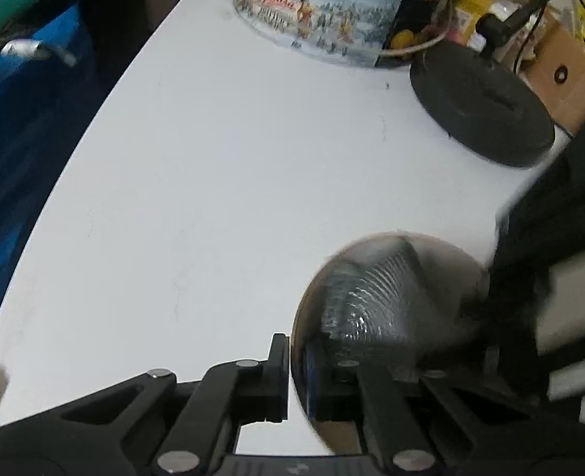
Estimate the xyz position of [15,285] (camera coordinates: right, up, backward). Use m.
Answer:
(-0.158, -0.026, -0.189)

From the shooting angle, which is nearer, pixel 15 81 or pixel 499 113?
pixel 15 81

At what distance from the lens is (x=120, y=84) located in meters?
0.28

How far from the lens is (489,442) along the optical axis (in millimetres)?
61

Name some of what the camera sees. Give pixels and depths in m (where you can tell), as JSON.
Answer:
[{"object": "cardboard box", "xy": [568, 77], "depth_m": 0.364}, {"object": "white table", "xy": [219, 168], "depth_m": 0.259}, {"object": "small white bowl", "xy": [439, 265]}, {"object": "grey woven cloth", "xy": [370, 297], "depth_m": 0.147}, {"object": "decorated round tin", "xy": [316, 17], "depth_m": 0.313}]

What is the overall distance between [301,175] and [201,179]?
0.218 ft

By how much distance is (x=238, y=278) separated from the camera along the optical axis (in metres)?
0.22

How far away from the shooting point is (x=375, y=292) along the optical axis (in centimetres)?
14.8

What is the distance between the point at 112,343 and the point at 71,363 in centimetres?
2.6

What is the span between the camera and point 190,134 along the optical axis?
0.884 ft

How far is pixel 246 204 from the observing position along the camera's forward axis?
0.25 m

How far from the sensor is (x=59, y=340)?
181 mm

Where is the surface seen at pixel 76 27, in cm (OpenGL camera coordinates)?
(-21.7, 21.2, -32.2)

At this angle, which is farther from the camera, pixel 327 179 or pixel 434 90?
pixel 434 90

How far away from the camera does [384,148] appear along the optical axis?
0.986 ft

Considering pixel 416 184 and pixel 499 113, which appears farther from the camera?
pixel 499 113

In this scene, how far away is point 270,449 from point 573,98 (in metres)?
0.47

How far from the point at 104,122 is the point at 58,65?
0.379 ft
